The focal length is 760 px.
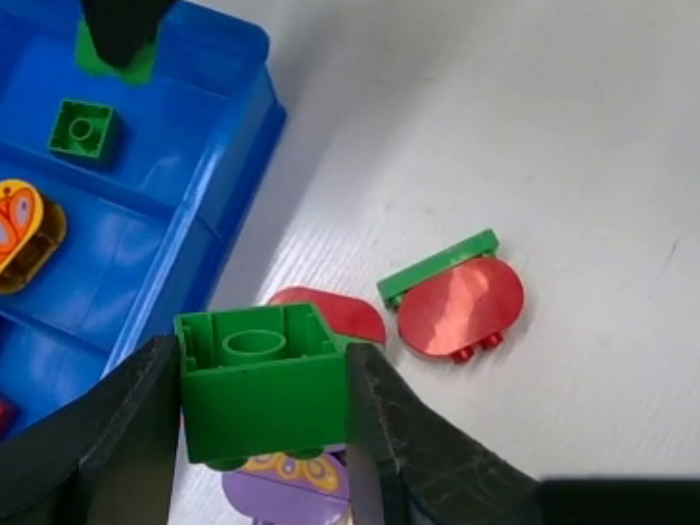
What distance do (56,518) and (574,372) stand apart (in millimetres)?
355

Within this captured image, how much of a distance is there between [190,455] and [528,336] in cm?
28.6

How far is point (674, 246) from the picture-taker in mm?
405

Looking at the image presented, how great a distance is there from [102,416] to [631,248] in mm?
357

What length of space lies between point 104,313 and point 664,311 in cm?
29.8

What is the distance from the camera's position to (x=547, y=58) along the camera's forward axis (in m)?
0.432

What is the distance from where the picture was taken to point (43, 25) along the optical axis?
0.439m

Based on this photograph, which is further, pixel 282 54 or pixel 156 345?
pixel 282 54

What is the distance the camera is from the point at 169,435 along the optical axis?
0.129 m

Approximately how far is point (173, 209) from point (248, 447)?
0.831 feet

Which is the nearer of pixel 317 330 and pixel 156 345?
pixel 156 345

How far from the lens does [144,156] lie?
1.413 feet

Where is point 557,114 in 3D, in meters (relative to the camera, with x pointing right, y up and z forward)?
(0.113, 0.081, 0.424)

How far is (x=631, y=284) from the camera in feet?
1.318

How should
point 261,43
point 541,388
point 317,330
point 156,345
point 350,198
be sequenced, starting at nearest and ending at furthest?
point 156,345 < point 317,330 < point 261,43 < point 541,388 < point 350,198

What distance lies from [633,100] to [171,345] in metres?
0.356

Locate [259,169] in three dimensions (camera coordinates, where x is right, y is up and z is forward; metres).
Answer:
(-0.051, 0.052, 0.425)

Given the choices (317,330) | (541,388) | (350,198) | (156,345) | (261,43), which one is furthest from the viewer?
(350,198)

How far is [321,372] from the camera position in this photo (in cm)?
14.2

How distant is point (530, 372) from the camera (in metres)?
0.395

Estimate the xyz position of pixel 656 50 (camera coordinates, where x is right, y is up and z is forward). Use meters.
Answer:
(0.168, 0.117, 0.429)

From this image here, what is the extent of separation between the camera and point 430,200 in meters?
0.419

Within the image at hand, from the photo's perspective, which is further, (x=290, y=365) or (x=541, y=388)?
(x=541, y=388)
